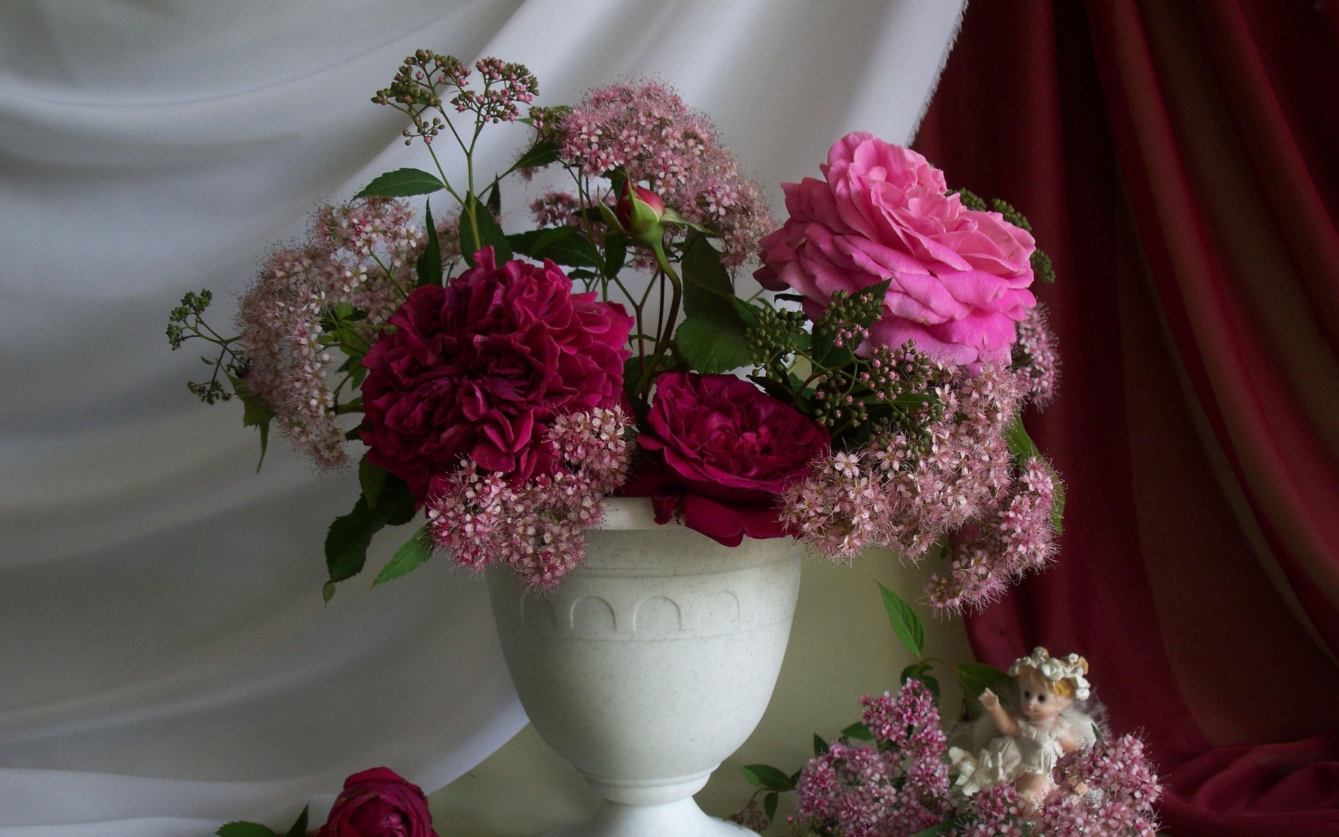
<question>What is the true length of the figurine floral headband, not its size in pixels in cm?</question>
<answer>2.9 centimetres</answer>
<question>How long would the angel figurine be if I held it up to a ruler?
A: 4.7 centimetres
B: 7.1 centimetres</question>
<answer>B: 7.1 centimetres</answer>
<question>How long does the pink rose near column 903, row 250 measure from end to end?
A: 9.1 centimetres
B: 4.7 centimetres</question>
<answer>A: 9.1 centimetres</answer>
